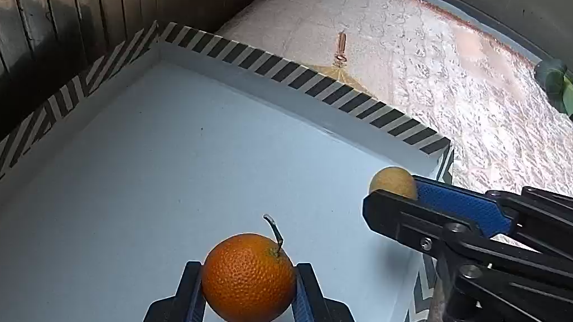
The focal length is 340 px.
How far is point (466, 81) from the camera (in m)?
0.310
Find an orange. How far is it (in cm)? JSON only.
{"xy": [246, 272], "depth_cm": 10.4}
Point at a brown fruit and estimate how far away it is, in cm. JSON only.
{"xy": [398, 181], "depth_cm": 14.5}
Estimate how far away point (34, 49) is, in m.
0.172
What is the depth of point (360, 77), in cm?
27.7
